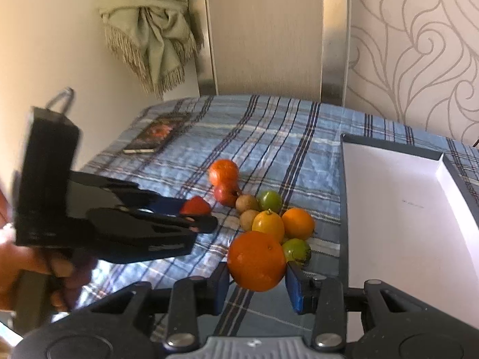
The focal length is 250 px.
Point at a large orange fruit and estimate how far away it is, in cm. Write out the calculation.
Pixel: (256, 258)
Edges: (251, 289), (262, 232)
Size in pixels = sqrt((262 - 251)^2 + (289 - 232)^2) = 58 px
Physical size ≈ 3.2 cm
Distance from the camera = focal length * physical size / size in pixels = 250 * 3.2 / 58 = 13.8 cm
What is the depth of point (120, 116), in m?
0.56
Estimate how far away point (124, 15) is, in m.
0.39
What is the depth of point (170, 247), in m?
0.17
